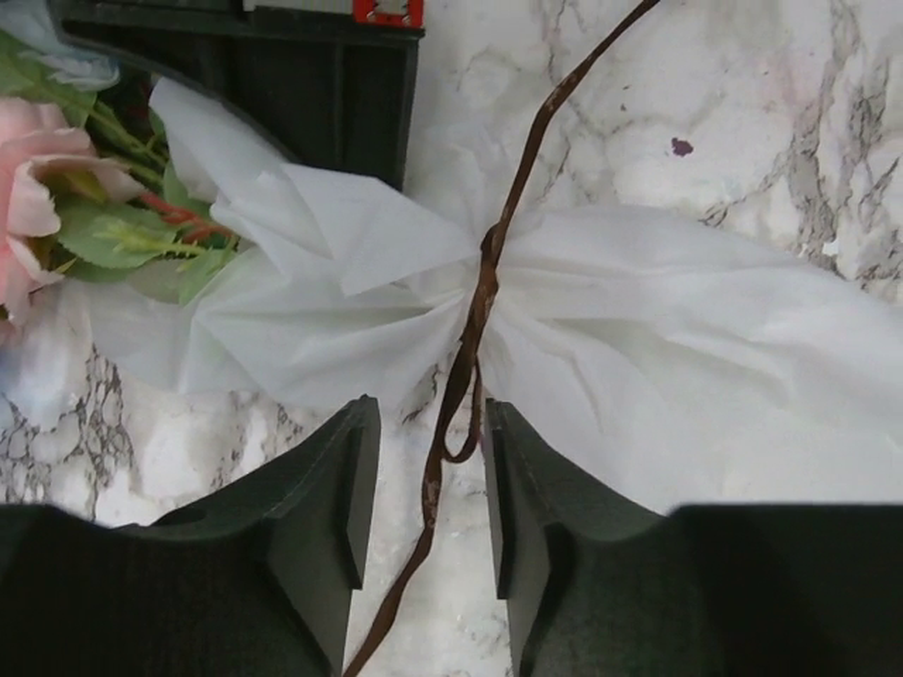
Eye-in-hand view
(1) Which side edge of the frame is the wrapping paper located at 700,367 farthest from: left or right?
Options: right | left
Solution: left
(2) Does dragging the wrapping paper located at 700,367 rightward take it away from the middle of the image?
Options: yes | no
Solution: yes
